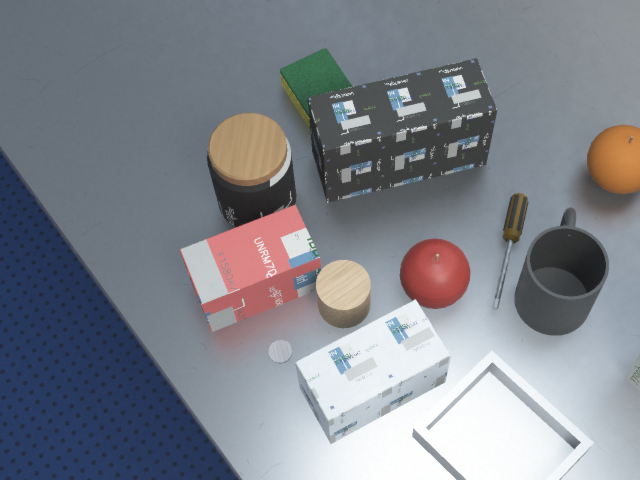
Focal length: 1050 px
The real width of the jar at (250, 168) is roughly 79mm.
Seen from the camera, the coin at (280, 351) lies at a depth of 1018mm.
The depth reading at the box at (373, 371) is 928mm.
